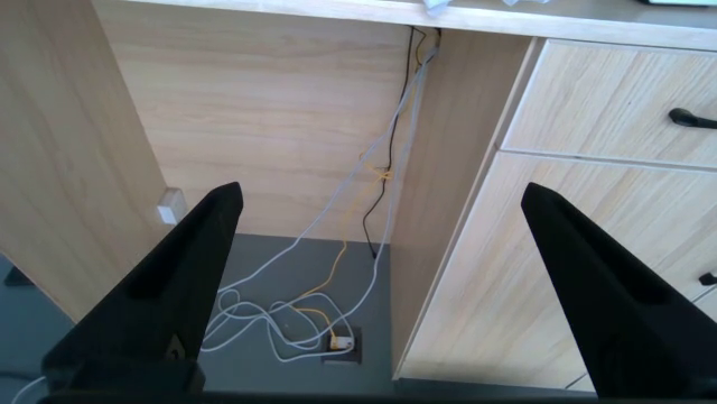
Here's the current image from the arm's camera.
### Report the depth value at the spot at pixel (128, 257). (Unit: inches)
Around 40.3 in.

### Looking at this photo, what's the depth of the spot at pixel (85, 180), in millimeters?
Around 838 mm.

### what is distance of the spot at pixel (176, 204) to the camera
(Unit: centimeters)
Around 117.6 cm.

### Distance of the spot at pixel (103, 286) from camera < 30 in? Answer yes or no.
No.

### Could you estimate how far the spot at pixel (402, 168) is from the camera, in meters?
Around 1.077 m.

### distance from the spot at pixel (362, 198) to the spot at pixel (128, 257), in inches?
Around 26.8 in.

